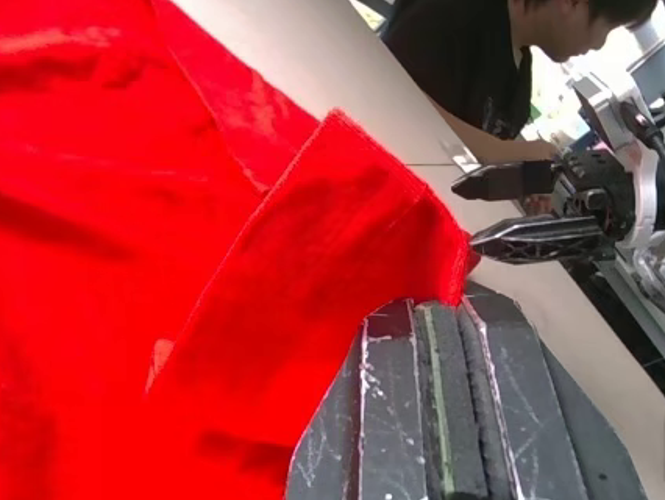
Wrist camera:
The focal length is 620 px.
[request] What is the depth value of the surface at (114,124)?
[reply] 11.1 in
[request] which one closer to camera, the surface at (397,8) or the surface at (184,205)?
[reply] The surface at (184,205)
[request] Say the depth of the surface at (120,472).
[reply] 6.8 in
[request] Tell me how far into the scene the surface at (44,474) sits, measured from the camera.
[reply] 6.2 in
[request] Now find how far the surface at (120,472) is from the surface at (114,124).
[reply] 6.5 in
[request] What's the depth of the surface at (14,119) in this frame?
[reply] 9.4 in
